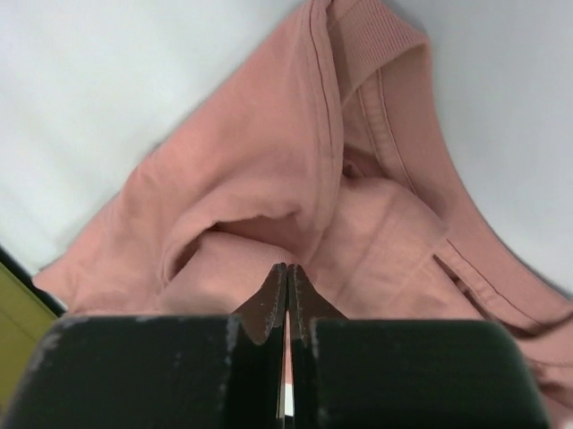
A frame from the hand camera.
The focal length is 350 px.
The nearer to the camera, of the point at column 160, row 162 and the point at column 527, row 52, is the point at column 527, row 52.
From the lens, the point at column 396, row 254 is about 16.7cm away.
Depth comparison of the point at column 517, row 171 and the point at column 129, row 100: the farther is the point at column 129, row 100.
